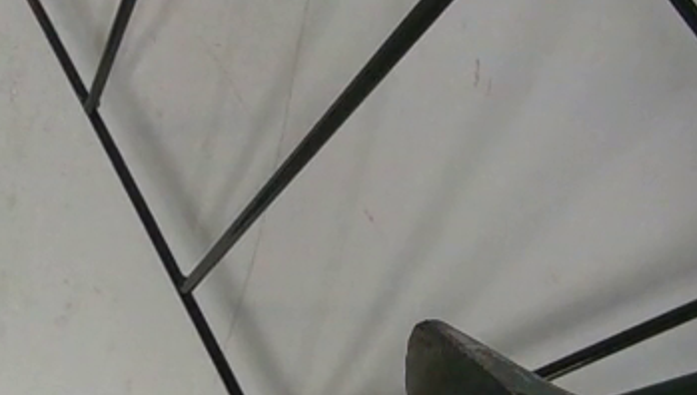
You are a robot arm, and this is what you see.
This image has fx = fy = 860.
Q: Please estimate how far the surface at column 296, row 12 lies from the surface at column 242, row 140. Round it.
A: 5 cm
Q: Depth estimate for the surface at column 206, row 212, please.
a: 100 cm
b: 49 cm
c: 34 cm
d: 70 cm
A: c
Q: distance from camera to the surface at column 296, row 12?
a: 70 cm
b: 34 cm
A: b
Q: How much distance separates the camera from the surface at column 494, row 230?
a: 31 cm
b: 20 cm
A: a
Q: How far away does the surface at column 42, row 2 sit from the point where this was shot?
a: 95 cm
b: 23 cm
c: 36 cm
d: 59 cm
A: c
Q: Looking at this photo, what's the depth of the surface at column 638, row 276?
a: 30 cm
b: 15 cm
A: a
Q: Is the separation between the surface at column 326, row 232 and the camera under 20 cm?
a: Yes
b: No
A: b
